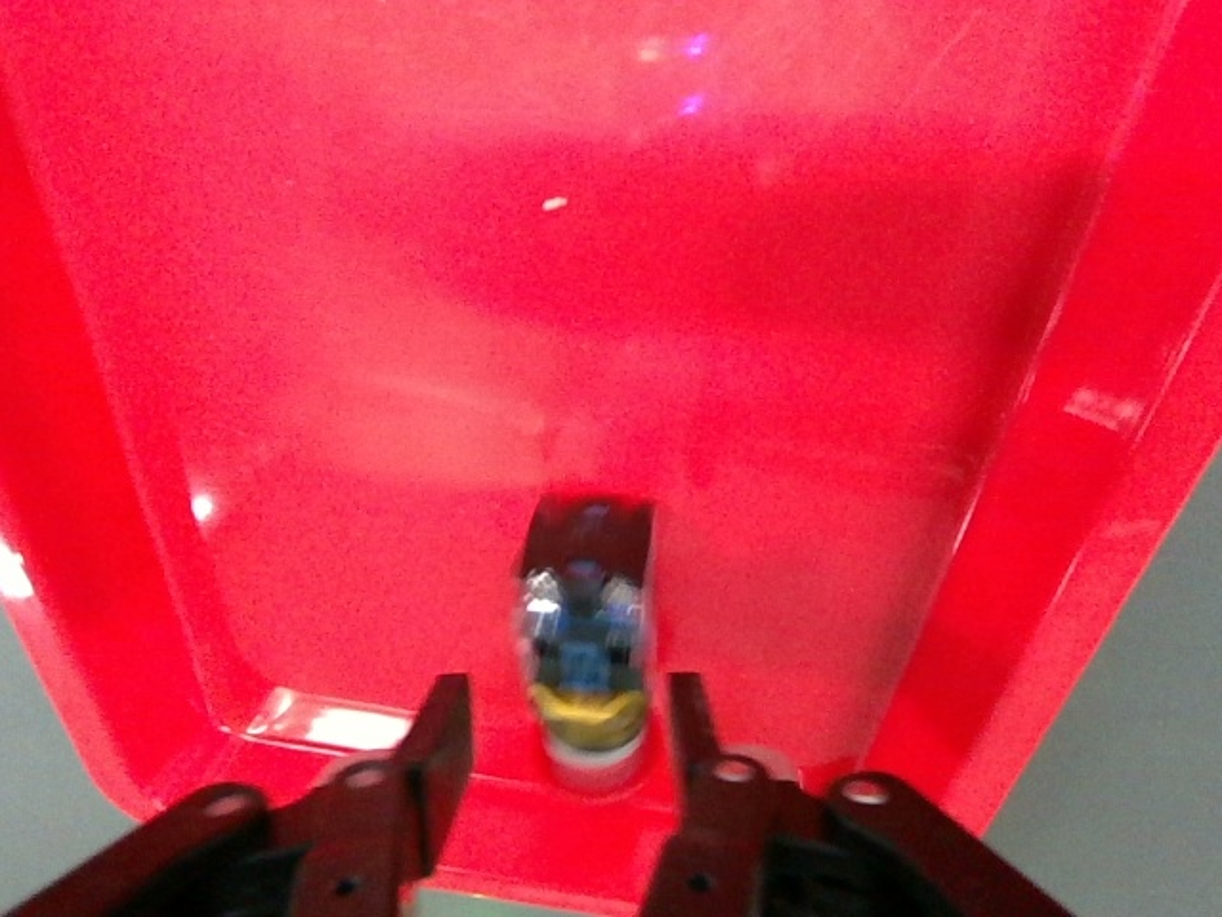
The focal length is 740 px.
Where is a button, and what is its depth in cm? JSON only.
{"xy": [590, 631], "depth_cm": 15.7}
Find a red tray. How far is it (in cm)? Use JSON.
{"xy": [575, 285], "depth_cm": 15.6}
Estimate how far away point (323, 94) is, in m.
0.14
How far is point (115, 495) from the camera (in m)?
0.20
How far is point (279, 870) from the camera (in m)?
0.10
